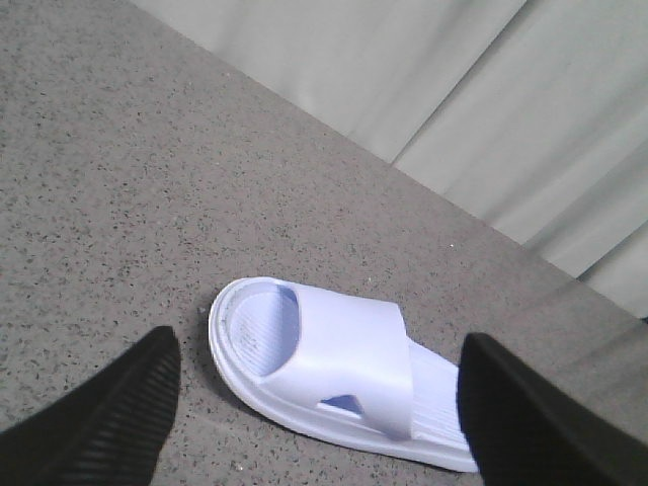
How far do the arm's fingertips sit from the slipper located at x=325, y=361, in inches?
7.1 inches
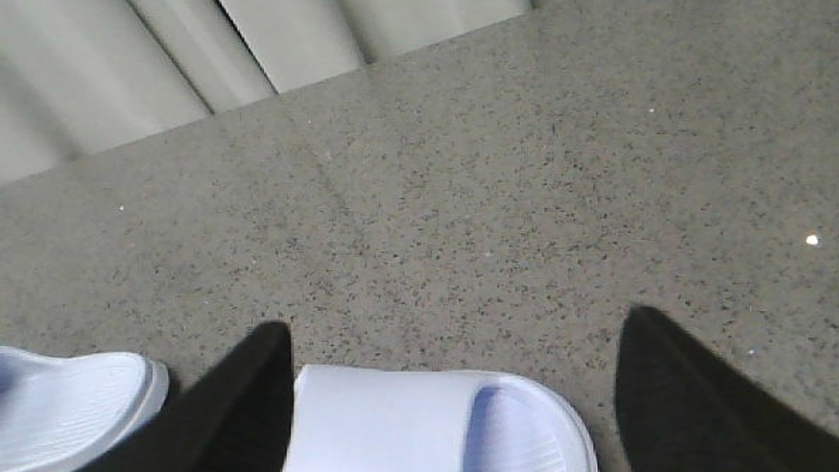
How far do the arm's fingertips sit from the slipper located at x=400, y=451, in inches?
7.0 inches
